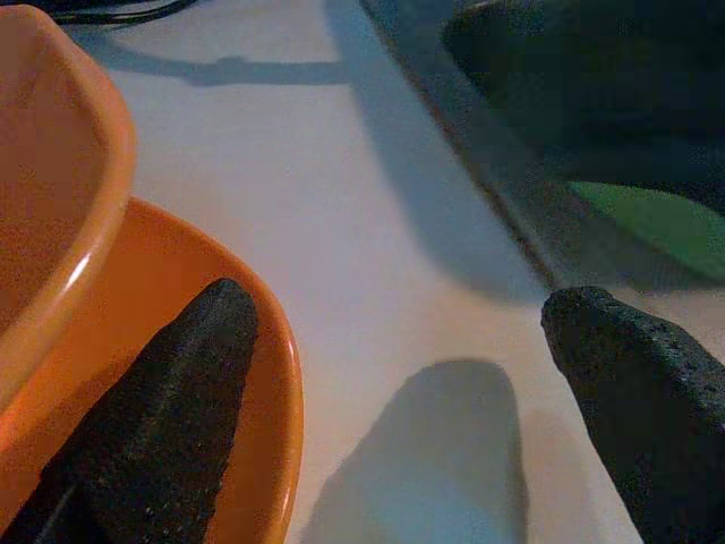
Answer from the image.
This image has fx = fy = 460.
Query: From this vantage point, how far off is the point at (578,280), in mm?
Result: 136
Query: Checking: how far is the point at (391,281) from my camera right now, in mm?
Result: 140
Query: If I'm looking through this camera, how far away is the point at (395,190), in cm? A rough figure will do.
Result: 17
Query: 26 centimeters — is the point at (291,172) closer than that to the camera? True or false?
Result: true
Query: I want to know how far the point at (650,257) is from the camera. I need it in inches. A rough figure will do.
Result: 6
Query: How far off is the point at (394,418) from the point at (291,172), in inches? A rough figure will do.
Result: 4
